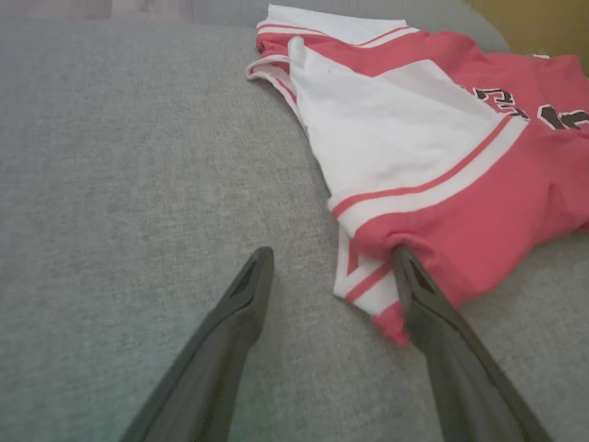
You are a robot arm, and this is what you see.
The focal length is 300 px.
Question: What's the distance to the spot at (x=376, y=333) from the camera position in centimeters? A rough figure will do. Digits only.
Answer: 10

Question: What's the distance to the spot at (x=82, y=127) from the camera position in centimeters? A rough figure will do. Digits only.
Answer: 14

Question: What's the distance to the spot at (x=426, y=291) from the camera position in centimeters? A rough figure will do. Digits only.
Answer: 8

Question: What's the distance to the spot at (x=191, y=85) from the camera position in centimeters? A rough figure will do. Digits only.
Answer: 17

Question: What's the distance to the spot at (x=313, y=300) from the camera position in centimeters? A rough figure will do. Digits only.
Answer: 10

